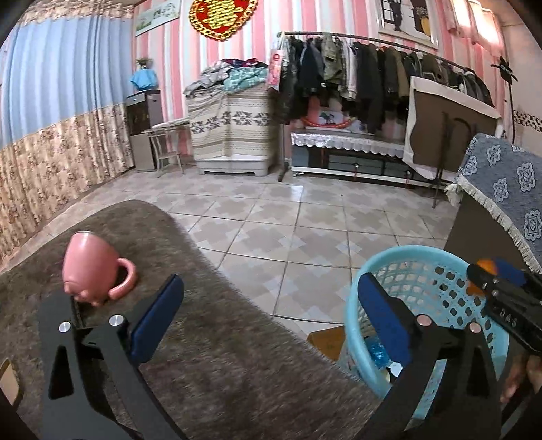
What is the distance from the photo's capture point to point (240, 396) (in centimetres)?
11.9

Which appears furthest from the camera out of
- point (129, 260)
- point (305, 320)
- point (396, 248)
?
point (305, 320)

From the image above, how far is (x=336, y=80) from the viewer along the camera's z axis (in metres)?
1.359

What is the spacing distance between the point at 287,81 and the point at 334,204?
3.270 ft

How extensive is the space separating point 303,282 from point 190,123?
1.747 metres

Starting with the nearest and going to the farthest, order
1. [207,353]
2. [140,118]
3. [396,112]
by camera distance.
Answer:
[207,353] < [396,112] < [140,118]

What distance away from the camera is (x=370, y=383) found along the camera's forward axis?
122mm

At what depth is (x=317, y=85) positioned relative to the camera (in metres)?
1.378

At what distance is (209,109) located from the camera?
5.439 feet

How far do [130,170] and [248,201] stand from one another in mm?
2067

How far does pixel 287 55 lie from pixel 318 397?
184.3 cm

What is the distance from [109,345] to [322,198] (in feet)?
5.070

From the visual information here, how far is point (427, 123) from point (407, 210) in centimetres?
69.5

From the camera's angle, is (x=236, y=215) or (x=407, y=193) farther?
(x=407, y=193)

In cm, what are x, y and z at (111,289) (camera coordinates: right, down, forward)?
(-18.5, 8.1, 18.6)

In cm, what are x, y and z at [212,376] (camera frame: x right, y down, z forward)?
(-4.6, 12.6, 13.3)

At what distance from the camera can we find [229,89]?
149.7 cm

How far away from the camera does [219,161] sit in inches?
74.73

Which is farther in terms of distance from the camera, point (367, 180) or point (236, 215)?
point (367, 180)

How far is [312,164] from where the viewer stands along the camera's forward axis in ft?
6.048

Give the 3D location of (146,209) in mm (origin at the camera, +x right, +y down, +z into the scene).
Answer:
(-242, -19, 364)

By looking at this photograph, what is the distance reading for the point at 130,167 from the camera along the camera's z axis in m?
2.396

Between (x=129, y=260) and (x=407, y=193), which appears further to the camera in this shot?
(x=407, y=193)
